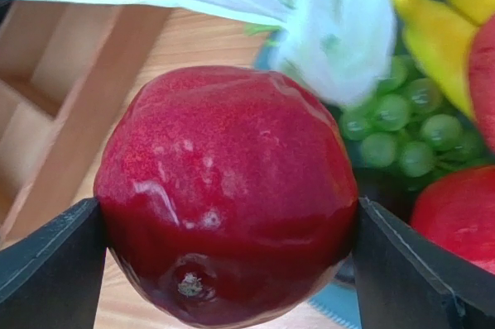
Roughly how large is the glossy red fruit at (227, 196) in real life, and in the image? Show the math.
Physical size ≈ 6.9 cm
Edge pixels: (189, 67), (264, 322)
Apparent size = √((264 - 189)² + (322 - 67)²) = 266 px
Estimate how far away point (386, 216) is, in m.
0.125
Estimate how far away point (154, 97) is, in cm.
13.8
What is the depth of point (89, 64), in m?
0.346
